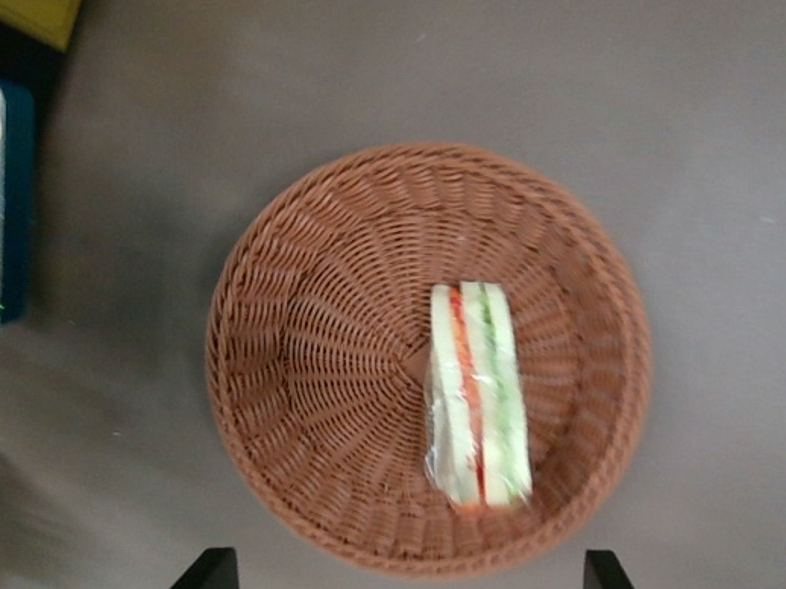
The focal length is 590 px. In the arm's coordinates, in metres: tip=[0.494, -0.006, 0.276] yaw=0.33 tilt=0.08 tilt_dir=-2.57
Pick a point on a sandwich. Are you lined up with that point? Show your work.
Sandwich: pixel (480, 395)
Going straight down, the gripper lands at: (460, 401)
Error right in the image ≈ 0.011 m
Error up in the image ≈ 0.002 m
Image right, in the arm's axes = (cos(yaw), sin(yaw)) = (cos(0.33), sin(0.33)) = (0.946, 0.324)
Image up, in the arm's axes = (-sin(yaw), cos(yaw)) = (-0.324, 0.946)
Move = error right * image right + error up * image up = 0.011 * (0.946, 0.324) + 0.002 * (-0.324, 0.946) = (0.010, 0.005) m
Target = tip + move = (0.494, -0.006) + (0.010, 0.005) = (0.504, -0.001) m
Distance to move = sqrt(0.010^2 + 0.005^2) = 0.011 m
Lined up (within 0.02 m)? 0.011 < 0.02, so yes
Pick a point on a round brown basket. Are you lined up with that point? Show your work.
Round brown basket: pixel (310, 377)
Going straight down, the gripper lands at: (460, 401)
Error right in the image ≈ -0.116 m
Error up in the image ≈ -0.003 m
Image right, in the arm's axes = (cos(yaw), sin(yaw)) = (cos(0.33), sin(0.33)) = (0.946, 0.324)
Image up, in the arm's axes = (-sin(yaw), cos(yaw)) = (-0.324, 0.946)
Move = error right * image right + error up * image up = -0.116 * (0.946, 0.324) + (-0.003) * (-0.324, 0.946) = (-0.109, -0.040) m
Target = tip + move = (0.494, -0.006) + (-0.109, -0.040) = (0.385, -0.046) m
Distance to move = sqrt((-0.109)^2 + (-0.040)^2) = 0.116 m
Lined up (within 0.02 m)? 0.116 >= 0.02, so no
